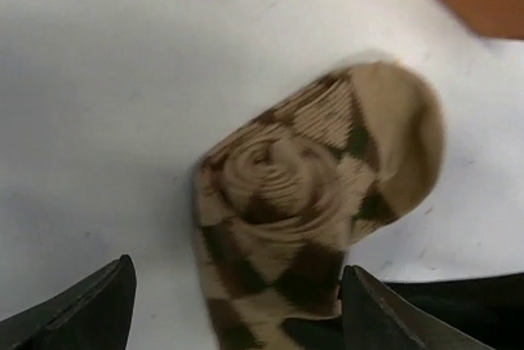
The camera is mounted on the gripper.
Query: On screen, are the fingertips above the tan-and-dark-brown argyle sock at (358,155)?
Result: no
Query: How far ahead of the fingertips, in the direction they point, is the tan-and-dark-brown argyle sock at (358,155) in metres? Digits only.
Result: 0.070
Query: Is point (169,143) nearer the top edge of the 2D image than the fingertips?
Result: yes
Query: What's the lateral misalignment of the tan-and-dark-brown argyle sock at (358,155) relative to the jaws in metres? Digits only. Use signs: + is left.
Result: -0.046
